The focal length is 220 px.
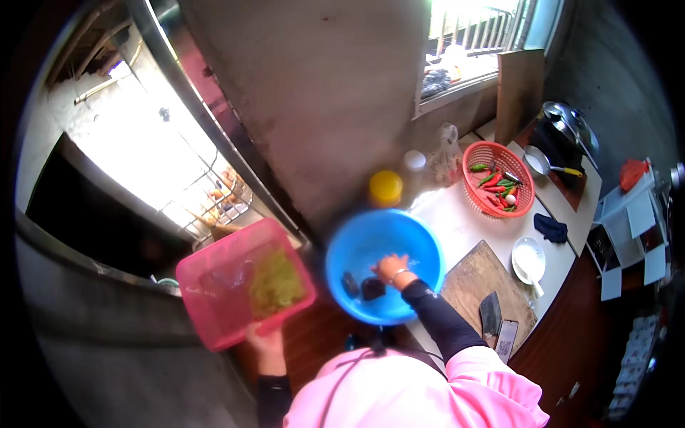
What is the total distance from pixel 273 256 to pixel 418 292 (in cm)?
35.2

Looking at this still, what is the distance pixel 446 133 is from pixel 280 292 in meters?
0.687

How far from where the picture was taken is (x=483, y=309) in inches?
21.48

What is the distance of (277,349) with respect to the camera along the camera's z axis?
0.385 metres

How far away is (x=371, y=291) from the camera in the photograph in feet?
2.078

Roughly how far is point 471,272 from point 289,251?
21.16 inches

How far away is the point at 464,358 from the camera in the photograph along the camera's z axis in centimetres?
24.0

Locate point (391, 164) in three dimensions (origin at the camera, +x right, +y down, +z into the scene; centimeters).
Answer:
(12.1, -16.9, 66.9)

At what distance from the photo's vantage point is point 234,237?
483mm

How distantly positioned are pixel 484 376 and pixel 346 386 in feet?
0.609

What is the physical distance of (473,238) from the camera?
69.9 centimetres

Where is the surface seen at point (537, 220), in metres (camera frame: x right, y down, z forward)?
(0.765, 0.008, 0.665)

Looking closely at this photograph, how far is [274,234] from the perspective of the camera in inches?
20.57

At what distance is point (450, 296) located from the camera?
0.581 meters

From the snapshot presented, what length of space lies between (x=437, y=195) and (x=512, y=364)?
4.600 ft

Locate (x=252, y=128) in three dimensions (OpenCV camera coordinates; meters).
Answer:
(-0.160, -0.144, 0.305)

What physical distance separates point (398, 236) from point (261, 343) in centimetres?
46.8

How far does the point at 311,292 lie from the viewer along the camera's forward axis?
477 millimetres
